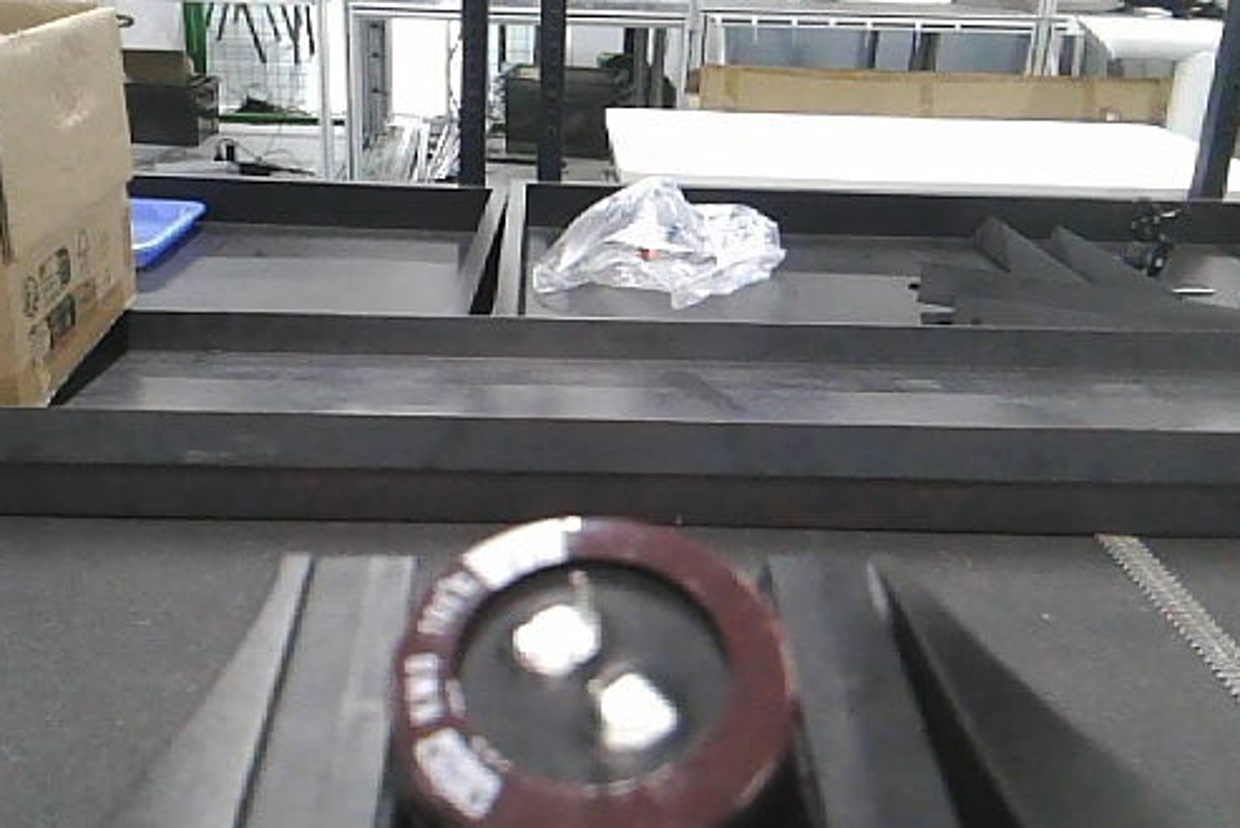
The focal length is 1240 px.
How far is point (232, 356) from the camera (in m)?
1.04
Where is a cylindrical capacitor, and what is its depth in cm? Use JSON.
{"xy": [597, 700], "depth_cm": 8.2}
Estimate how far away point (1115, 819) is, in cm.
7.7
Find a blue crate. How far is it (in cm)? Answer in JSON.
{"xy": [162, 222], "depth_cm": 162.9}
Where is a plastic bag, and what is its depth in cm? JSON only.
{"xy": [647, 237], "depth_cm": 151.1}
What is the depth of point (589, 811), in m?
0.08
